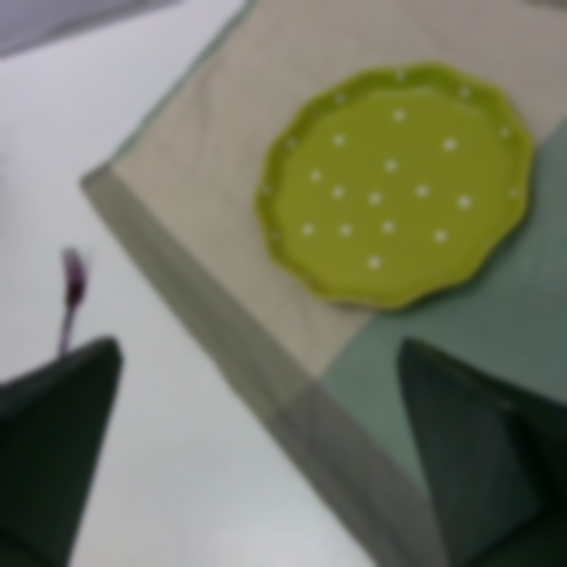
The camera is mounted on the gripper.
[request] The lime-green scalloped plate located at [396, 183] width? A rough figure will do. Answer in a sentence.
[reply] From the image, the width of the lime-green scalloped plate located at [396, 183] is estimated at 191 mm.
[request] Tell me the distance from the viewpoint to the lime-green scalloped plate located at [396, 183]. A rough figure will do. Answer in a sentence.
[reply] The lime-green scalloped plate located at [396, 183] appears at a camera distance of 341 mm.
